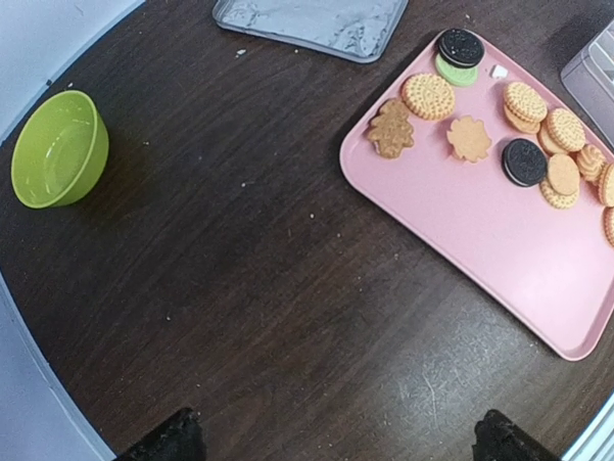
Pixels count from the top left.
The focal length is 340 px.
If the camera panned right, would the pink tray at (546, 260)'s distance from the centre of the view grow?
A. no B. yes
A
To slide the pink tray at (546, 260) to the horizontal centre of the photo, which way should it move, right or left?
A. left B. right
A
